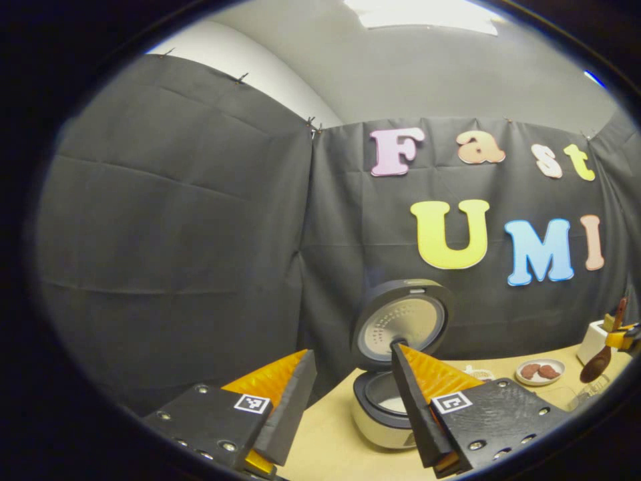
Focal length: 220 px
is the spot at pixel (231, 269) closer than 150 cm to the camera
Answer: Yes
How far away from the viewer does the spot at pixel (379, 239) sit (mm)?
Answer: 902 mm
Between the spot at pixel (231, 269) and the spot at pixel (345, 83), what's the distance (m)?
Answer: 2.734 m
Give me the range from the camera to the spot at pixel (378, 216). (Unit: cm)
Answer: 92.8 cm
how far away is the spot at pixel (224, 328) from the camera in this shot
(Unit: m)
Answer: 0.664 m
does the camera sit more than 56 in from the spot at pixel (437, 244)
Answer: No
